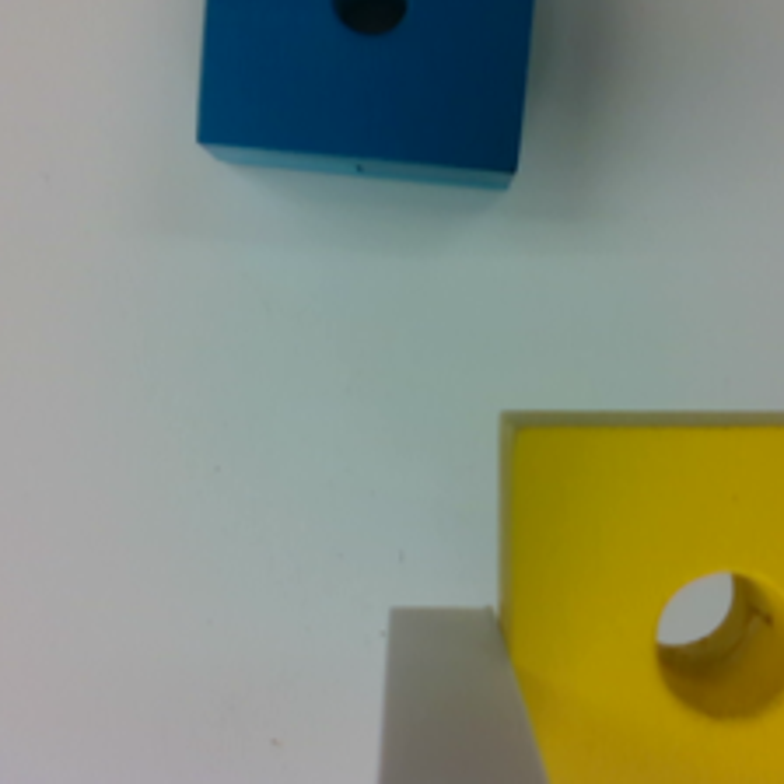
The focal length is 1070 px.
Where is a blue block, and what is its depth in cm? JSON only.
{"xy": [358, 61], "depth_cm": 22.1}
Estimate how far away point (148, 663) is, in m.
0.25
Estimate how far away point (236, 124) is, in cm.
22.1
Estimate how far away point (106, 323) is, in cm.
25.1
